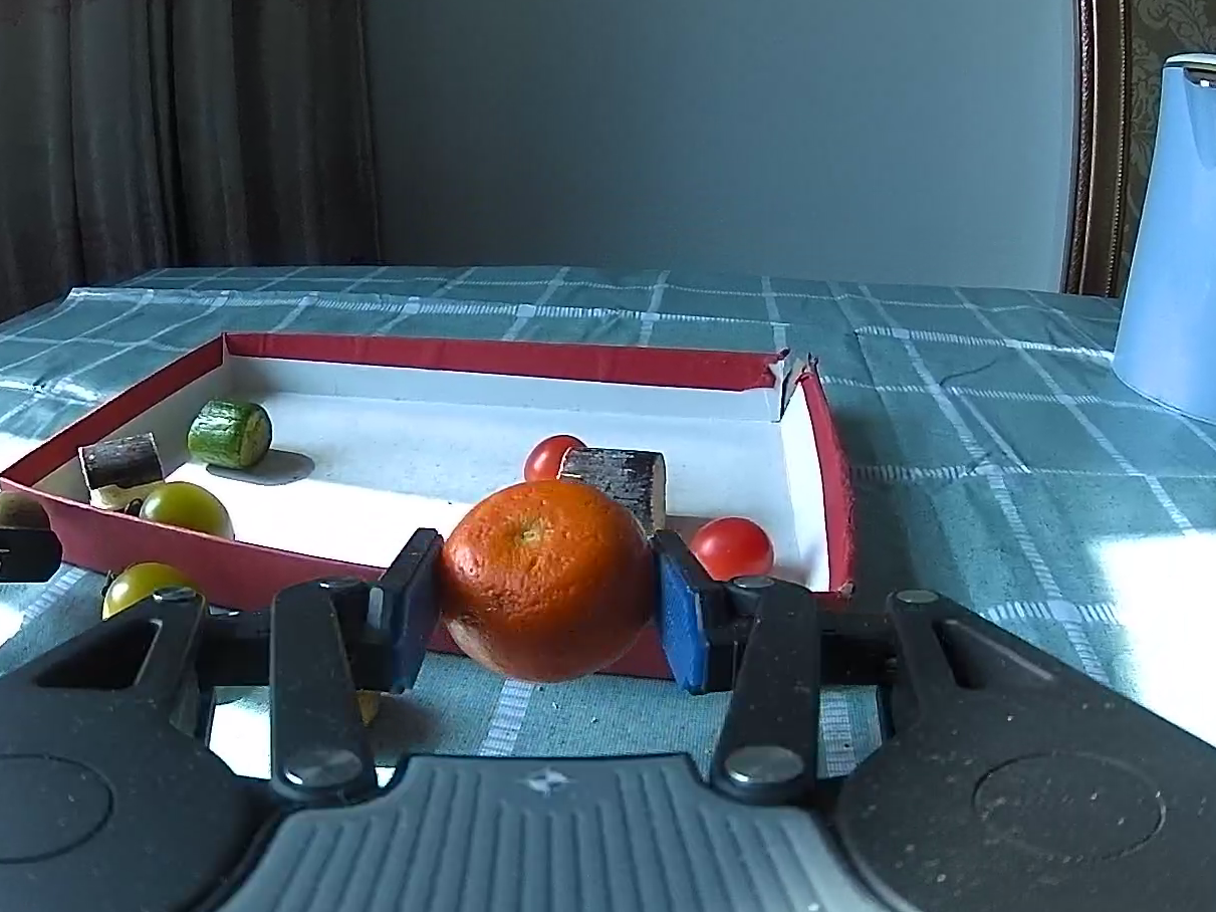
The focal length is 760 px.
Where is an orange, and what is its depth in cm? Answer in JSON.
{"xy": [544, 592], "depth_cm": 11.8}
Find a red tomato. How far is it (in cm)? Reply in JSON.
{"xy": [729, 546], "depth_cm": 23.6}
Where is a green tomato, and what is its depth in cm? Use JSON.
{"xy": [188, 505], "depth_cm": 24.6}
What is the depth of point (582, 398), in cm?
38.0
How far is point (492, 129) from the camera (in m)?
1.296
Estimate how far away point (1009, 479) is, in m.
0.291
